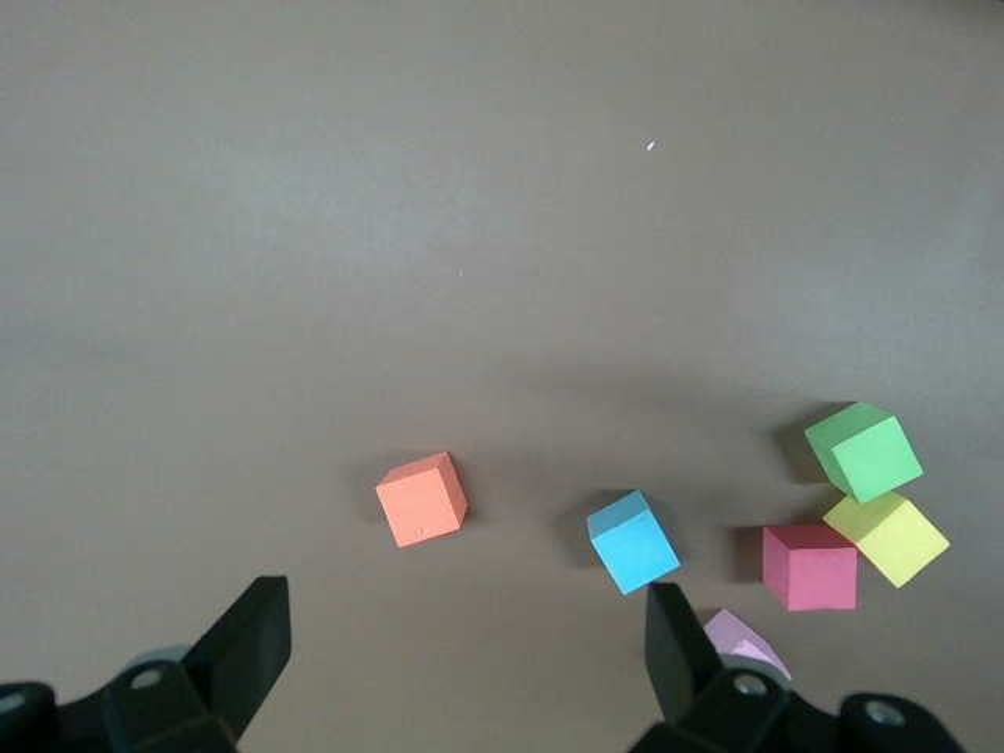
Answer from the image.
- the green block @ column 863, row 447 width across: 71 millimeters
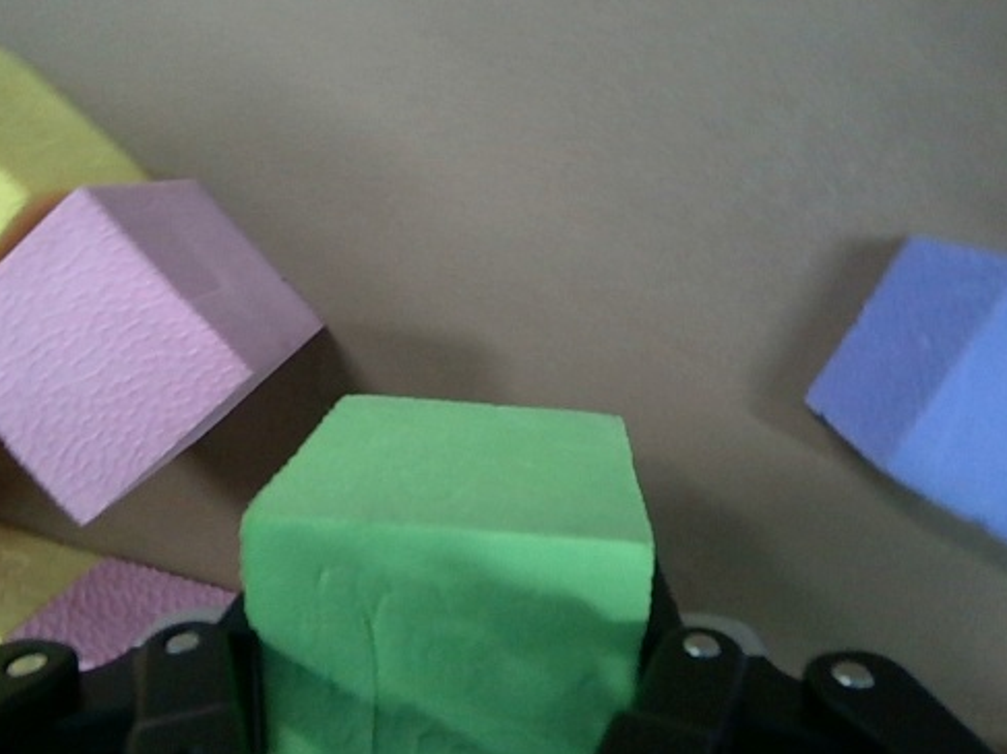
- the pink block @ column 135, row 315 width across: 82 millimeters
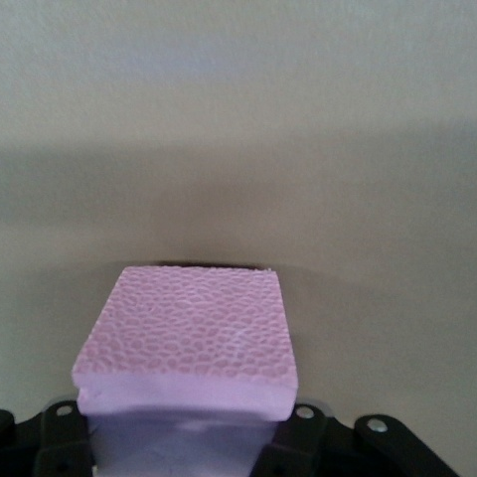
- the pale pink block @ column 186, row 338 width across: 59 millimeters
